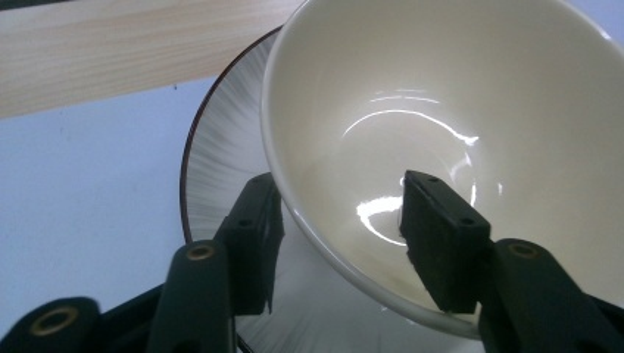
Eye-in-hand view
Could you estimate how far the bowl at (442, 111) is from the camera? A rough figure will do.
around 6 inches
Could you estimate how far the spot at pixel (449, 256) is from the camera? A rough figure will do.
around 3 inches
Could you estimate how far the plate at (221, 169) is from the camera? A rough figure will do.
around 5 inches
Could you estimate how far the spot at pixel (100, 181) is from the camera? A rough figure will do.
around 6 inches
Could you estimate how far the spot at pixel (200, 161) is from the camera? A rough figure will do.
around 5 inches
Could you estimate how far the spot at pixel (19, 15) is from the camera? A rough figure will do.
around 8 inches
